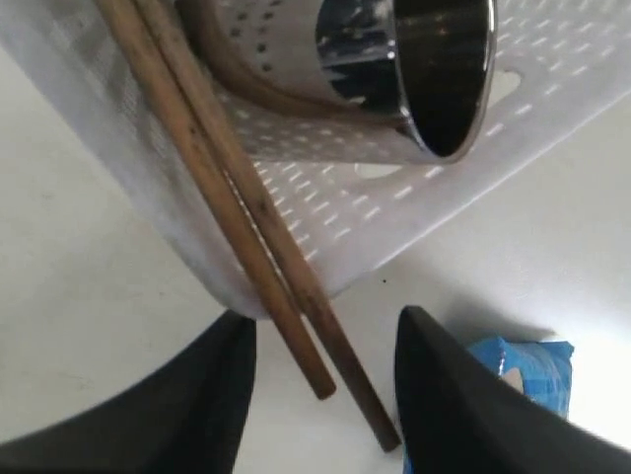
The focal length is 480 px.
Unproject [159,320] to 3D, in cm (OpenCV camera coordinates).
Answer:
(-6.3, 4.1, 19.8)

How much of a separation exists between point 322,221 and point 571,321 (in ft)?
0.766

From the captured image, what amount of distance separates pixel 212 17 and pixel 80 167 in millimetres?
87

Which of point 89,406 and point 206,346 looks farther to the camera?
point 89,406

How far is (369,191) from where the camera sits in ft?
0.423

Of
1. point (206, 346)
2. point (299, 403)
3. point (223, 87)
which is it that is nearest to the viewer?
point (206, 346)

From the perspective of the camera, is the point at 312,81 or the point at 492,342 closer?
the point at 312,81

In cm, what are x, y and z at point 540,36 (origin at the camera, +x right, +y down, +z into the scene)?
(6.8, -5.5, 14.7)

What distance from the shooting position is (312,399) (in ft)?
0.802

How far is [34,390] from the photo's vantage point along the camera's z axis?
0.191m

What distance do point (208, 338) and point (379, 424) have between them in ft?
0.143

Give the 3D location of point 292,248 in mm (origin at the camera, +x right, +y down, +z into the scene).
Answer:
(-5, 7, 106)

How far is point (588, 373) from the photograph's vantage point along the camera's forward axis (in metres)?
0.323

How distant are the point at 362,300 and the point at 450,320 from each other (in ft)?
0.188

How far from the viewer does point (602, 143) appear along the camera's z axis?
247 mm

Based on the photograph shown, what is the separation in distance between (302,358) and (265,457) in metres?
0.173

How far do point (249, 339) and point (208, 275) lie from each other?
19 millimetres

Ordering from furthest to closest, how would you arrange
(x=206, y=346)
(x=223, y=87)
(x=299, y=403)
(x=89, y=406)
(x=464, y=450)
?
(x=299, y=403), (x=89, y=406), (x=223, y=87), (x=206, y=346), (x=464, y=450)

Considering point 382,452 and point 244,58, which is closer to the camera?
point 244,58

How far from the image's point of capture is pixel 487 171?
117 millimetres

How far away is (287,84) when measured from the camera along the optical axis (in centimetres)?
10.6

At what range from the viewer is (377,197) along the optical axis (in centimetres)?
12.6

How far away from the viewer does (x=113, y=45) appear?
100 millimetres
